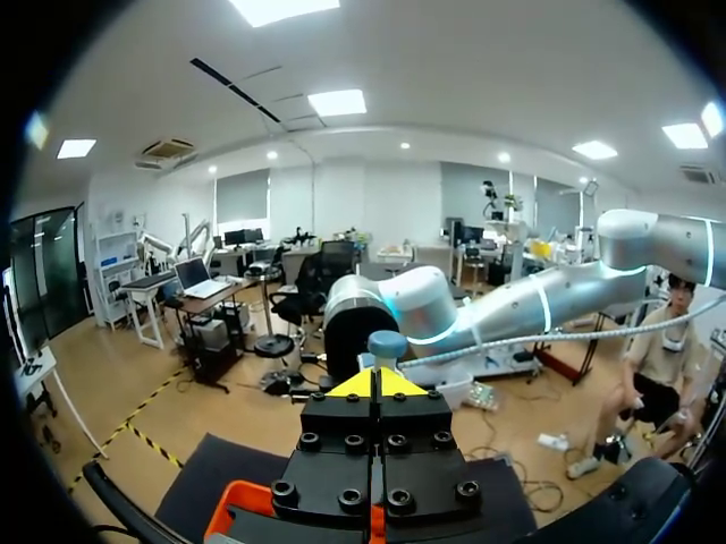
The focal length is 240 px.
Of the spot at (203, 296) and the spot at (210, 321), the camera is farther from the spot at (210, 321).
The direct distance between the spot at (210, 321) and the spot at (211, 149) works out to 9.6 ft.
In camera coordinates, the spot at (177, 323) has a depth of 8.2 ft.
The camera sees the spot at (302, 244) at a depth of 13.4 ft.
The spot at (222, 315) appears at a camera distance of 7.2 ft.
